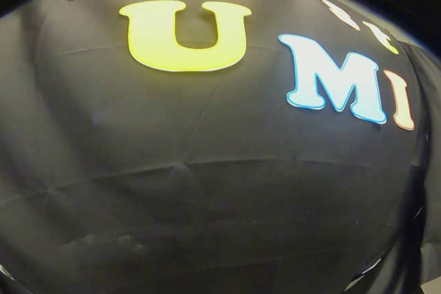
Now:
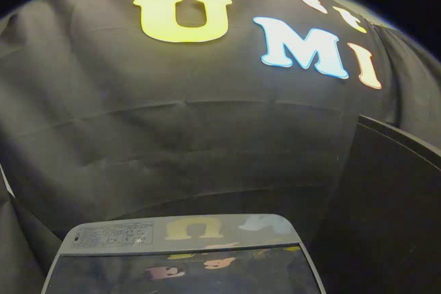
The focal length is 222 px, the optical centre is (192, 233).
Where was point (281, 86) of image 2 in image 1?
[308, 137]
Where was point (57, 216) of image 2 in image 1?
[46, 288]
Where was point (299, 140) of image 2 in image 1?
[320, 205]
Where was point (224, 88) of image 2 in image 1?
[236, 143]
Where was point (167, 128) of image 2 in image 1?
[164, 199]
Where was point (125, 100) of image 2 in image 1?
[108, 163]
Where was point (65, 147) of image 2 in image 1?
[43, 222]
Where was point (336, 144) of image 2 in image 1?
[359, 204]
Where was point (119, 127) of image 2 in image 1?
[103, 199]
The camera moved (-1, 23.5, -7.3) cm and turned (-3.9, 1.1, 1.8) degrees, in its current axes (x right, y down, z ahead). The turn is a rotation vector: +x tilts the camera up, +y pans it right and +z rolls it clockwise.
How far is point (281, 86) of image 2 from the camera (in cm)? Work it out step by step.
Match in image 1: (308, 137)
Lens distortion: too large to triangulate
Depth by eye ≈ 54.6 cm
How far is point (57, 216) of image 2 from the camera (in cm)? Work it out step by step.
Match in image 1: (46, 288)
Lens distortion: too large to triangulate
Depth by eye ≈ 64.1 cm
